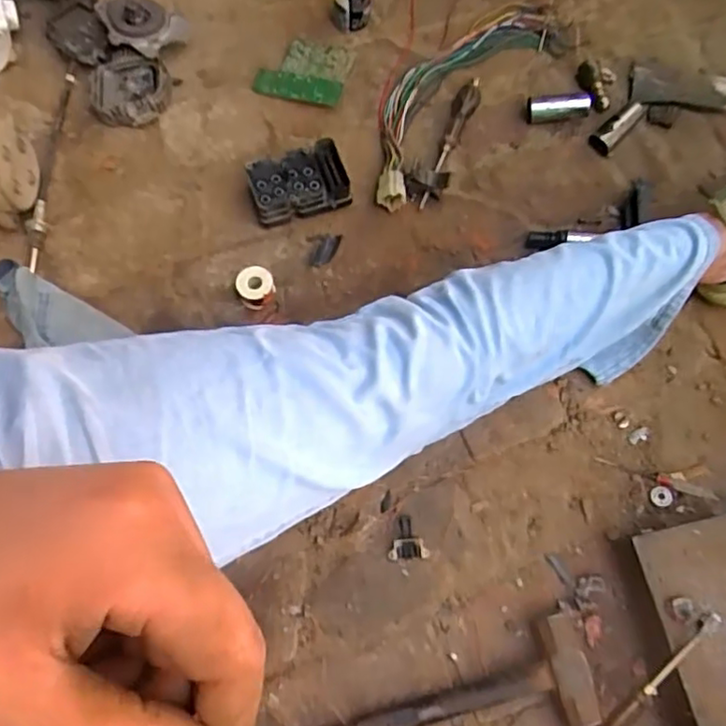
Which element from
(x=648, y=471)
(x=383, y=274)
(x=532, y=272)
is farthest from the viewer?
(x=383, y=274)

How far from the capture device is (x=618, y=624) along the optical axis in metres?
0.654

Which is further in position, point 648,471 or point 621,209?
point 621,209

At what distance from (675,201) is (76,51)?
2.666 feet

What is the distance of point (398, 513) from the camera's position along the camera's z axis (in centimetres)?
70.4

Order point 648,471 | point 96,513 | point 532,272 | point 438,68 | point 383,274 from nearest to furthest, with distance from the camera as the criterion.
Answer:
point 96,513
point 532,272
point 648,471
point 383,274
point 438,68

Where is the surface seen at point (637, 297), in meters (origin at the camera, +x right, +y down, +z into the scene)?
(0.277, -0.066, 0.652)

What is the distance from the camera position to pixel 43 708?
15.4cm

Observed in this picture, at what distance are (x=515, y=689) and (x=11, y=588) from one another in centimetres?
58.3

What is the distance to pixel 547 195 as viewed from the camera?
0.802m

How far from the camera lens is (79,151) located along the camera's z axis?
871 mm

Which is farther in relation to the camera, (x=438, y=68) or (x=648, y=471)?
(x=438, y=68)

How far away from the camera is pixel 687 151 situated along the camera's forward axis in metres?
0.811

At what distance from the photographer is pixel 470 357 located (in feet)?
1.791

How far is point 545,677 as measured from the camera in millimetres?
623

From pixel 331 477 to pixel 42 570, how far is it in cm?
35.7

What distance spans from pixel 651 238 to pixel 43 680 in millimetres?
637

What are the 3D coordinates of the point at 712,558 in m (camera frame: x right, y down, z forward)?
(0.329, 0.184, 0.609)

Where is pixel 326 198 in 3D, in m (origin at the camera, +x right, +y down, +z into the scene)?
(-0.045, -0.203, 0.801)

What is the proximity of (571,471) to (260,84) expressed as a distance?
647 millimetres

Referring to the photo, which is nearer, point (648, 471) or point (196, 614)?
point (196, 614)

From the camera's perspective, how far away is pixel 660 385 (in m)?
0.736

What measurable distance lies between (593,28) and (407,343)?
641 mm
